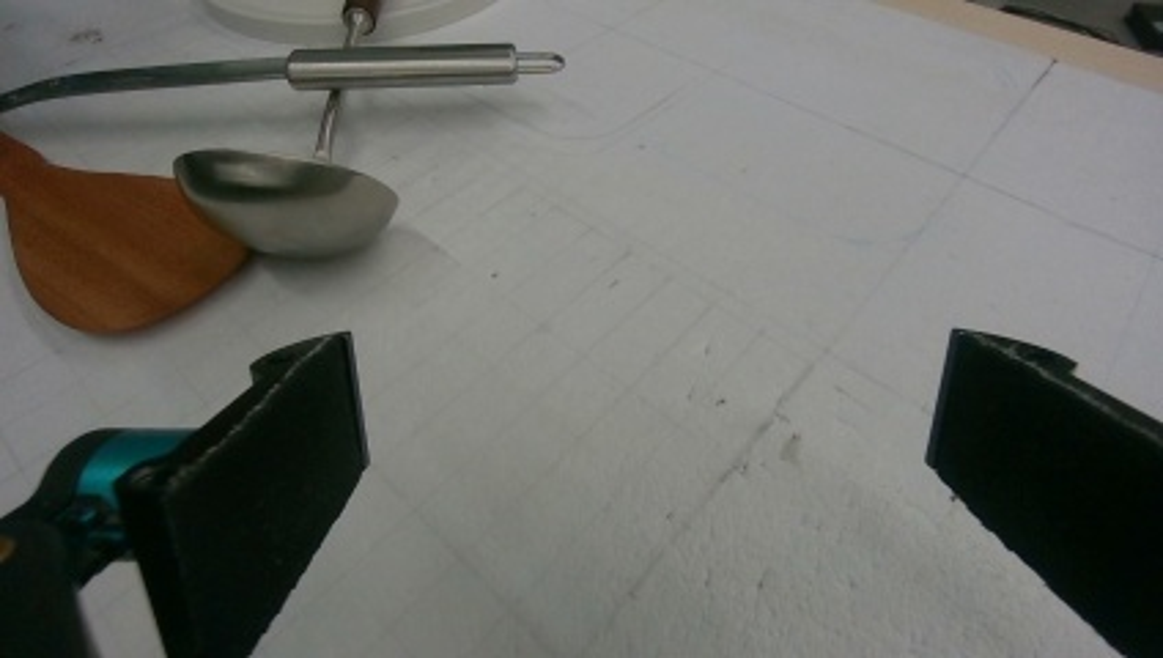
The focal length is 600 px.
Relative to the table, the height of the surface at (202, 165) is 52 mm.
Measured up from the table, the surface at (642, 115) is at 0 mm.
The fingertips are 71 mm off the table.
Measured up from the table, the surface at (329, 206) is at 39 mm.
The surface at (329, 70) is 26 mm above the table.
